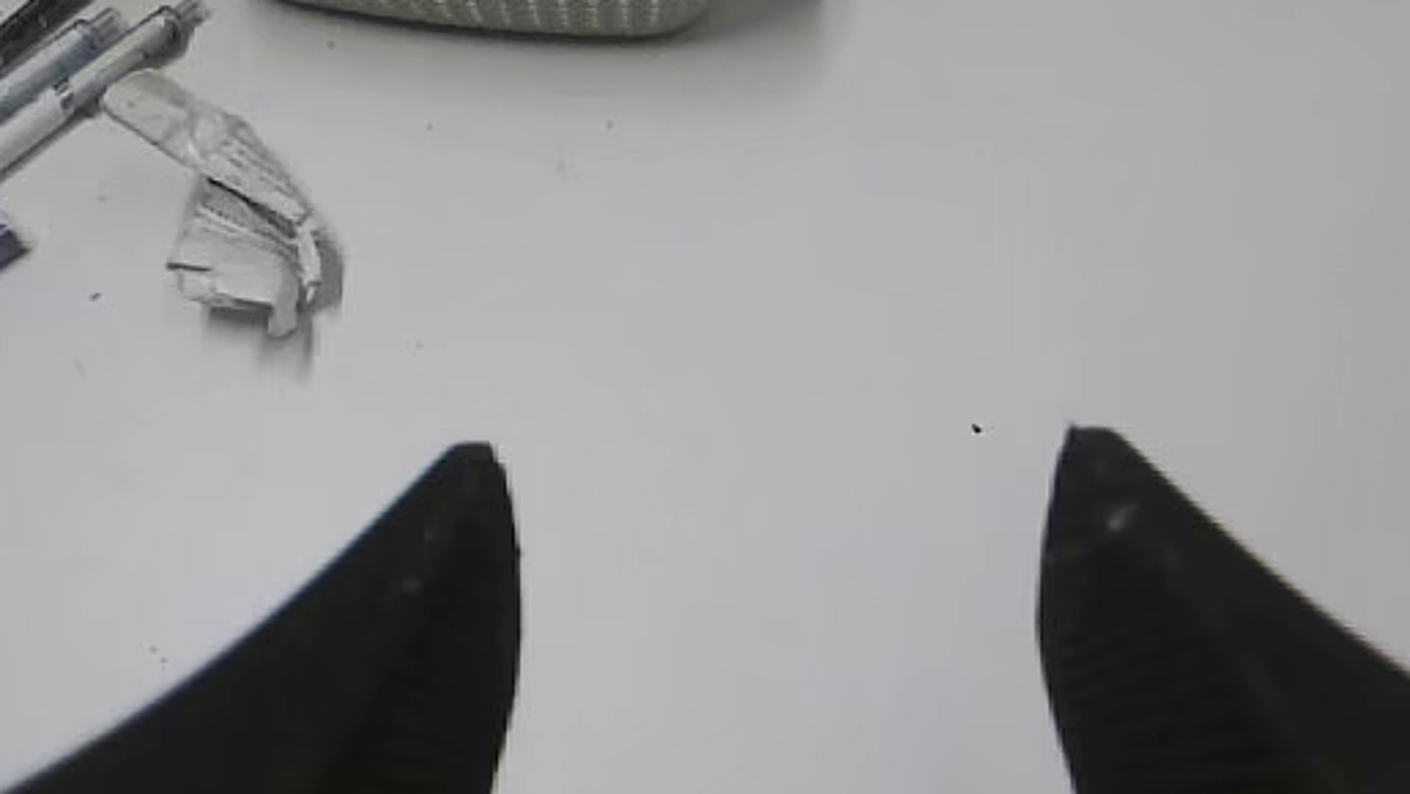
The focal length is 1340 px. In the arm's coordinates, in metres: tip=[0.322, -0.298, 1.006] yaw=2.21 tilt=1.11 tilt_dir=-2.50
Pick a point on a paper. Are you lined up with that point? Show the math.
Paper: pixel (231, 203)
Going straight down, the gripper lands: below the image
Error right in the image ≈ -0.166 m
Error up in the image ≈ 0.221 m
Image right, in the arm's axes = (cos(yaw), sin(yaw)) = (cos(2.21), sin(2.21)) = (-0.597, 0.803)
Image up, in the arm's axes = (-sin(yaw), cos(yaw)) = (-0.803, -0.597)
Move = error right × image right + error up × image up = -0.166 × (-0.597, 0.803) + 0.221 × (-0.803, -0.597) = (-0.078, -0.265) m
New position = tip + move = (0.322, -0.298) + (-0.078, -0.265) = (0.244, -0.563) m
Distance to move = √((-0.078)² + (-0.265)²) = 0.276 m
Lined up (within 0.02 m)? 0.276 ≥ 0.02, so no
